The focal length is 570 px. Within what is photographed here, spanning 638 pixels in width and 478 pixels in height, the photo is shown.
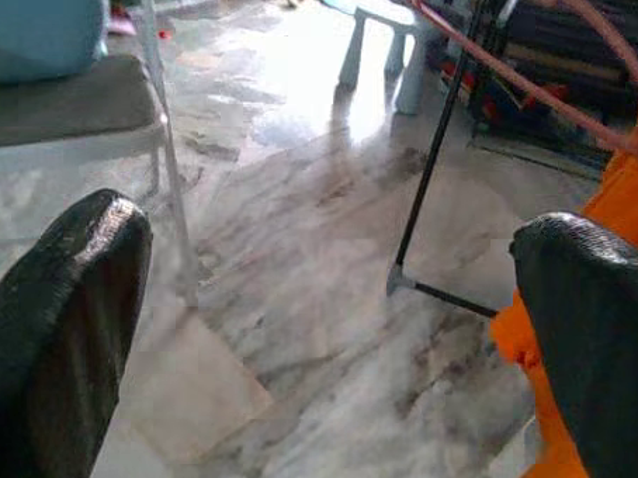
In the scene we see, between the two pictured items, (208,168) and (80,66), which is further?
(208,168)

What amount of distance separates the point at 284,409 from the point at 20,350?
96.2 cm

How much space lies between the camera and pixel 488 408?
1.027 metres

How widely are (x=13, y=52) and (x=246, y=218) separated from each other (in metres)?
0.615

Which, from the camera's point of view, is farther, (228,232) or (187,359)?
(228,232)

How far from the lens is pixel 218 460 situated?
90.1cm

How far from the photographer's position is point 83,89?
934 mm

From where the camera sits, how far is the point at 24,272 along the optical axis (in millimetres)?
71

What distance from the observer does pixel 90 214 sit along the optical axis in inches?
3.36

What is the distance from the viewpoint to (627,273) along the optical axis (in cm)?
7.6

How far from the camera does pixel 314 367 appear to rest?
104.9 centimetres

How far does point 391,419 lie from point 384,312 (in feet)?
0.784

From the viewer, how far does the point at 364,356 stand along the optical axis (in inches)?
42.56

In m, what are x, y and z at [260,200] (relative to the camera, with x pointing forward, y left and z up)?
(1.399, 0.144, 0.094)

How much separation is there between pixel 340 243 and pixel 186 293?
0.369 meters

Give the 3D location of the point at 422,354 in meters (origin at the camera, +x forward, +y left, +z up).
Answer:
(1.099, -0.194, -0.219)

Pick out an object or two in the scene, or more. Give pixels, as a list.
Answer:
- pink wire hanger (534, 85)

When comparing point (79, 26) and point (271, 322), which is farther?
point (271, 322)
